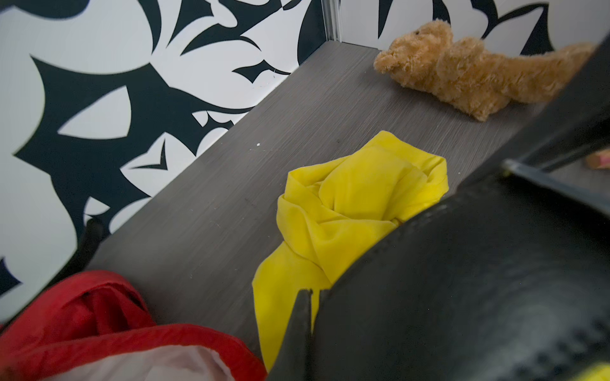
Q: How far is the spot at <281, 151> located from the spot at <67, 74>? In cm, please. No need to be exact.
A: Around 34 cm.
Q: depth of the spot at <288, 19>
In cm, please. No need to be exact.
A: I'd say 56 cm.
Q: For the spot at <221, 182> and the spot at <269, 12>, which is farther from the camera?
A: The spot at <269, 12> is the more distant one.
